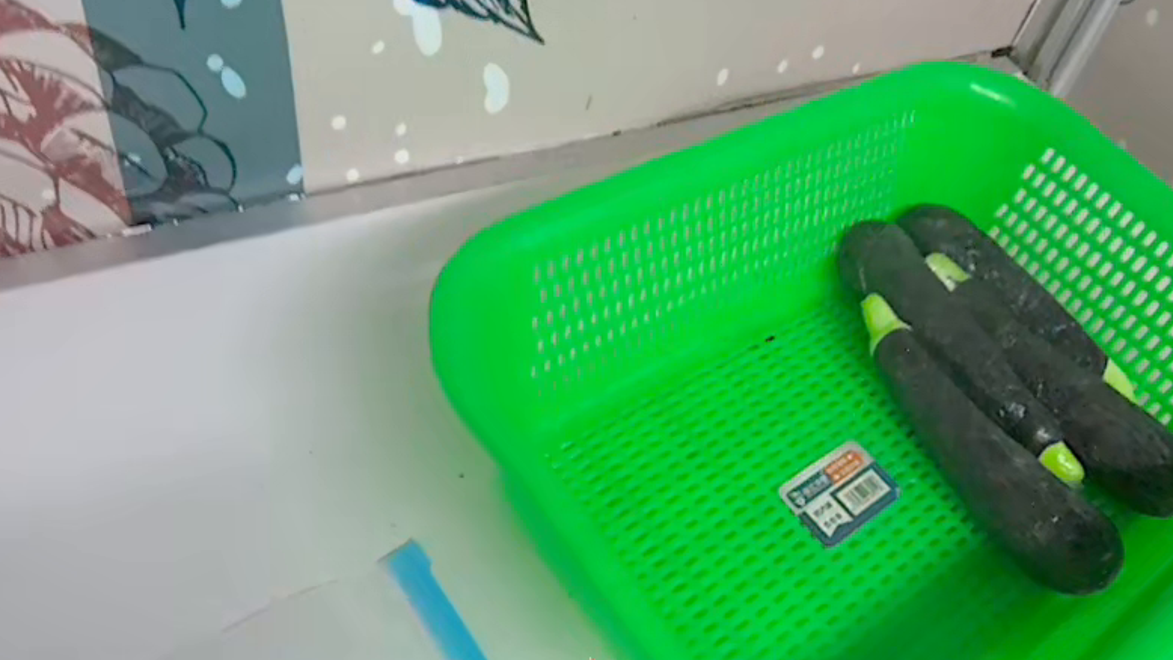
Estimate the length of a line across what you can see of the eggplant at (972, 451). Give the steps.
True size ≈ 14.2 cm
Edge pixels: (872, 352), (1106, 585)
Size in pixels = √((1106 − 872)² + (585 − 352)²) = 330 px
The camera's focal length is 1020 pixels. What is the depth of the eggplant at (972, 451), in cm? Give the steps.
Depth = focal length × true size / size in pixels = 1020 × 14.2 / 330 = 43.9 cm
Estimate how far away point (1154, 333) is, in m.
0.51
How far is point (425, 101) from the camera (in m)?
0.55
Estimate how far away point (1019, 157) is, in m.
0.54
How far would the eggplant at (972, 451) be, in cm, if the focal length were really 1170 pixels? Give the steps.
Depth = focal length × true size / size in pixels = 1170 × 14.2 / 330 = 50.3 cm
